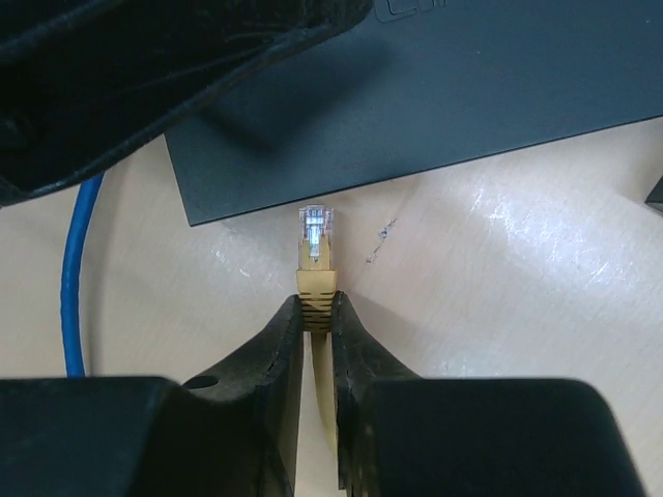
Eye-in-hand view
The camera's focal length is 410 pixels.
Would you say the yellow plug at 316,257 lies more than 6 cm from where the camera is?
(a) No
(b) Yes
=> b
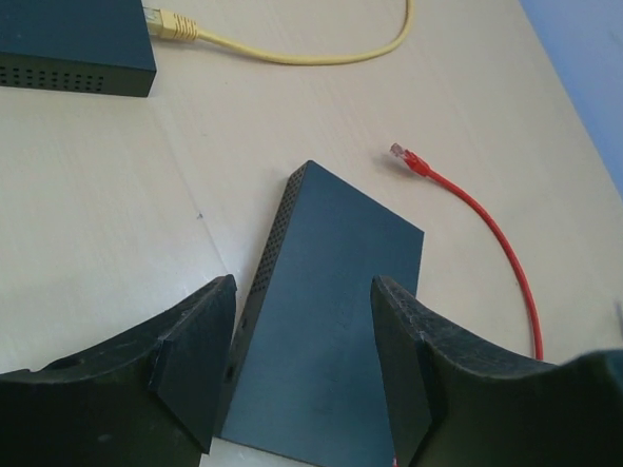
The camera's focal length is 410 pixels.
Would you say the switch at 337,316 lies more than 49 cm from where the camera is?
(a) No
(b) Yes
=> a
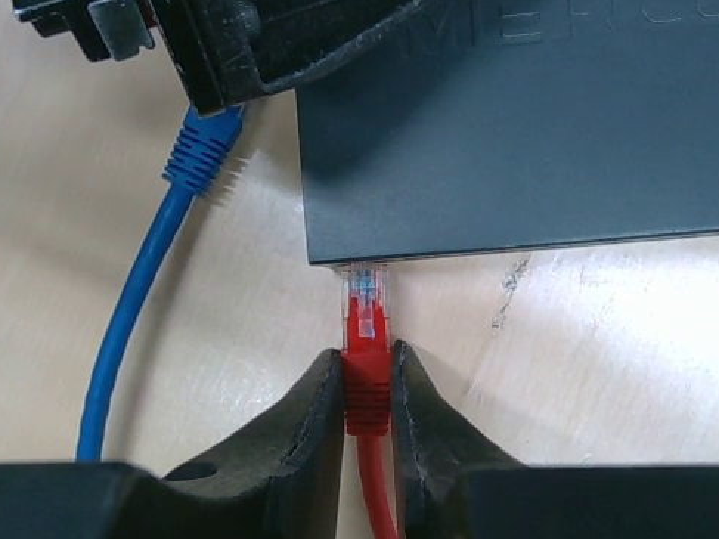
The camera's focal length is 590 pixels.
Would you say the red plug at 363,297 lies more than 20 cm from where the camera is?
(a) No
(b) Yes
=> a
